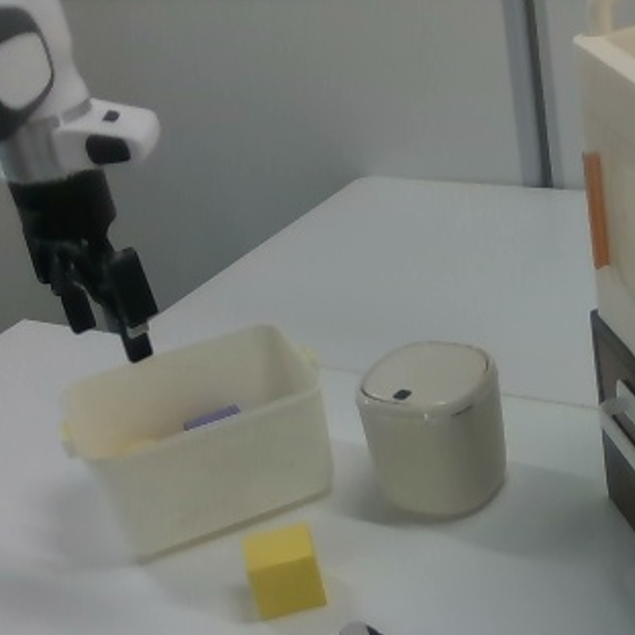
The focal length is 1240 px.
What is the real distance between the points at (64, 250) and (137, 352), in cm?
10.4
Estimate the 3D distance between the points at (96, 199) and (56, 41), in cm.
12.6
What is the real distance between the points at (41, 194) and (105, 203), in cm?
5.2
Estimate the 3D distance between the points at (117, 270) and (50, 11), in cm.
19.9
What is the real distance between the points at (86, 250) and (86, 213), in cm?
3.1
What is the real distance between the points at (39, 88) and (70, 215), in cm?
12.5
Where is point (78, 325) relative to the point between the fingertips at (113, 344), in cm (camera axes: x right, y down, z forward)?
-3.7, -1.8, 1.8
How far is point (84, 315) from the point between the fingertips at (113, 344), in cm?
4.7
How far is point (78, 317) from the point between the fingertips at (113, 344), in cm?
4.7
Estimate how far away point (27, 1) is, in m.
0.902
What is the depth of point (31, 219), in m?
0.998
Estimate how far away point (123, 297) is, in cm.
101.2
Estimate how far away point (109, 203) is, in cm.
102.1
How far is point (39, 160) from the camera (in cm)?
95.9
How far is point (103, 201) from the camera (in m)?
1.013
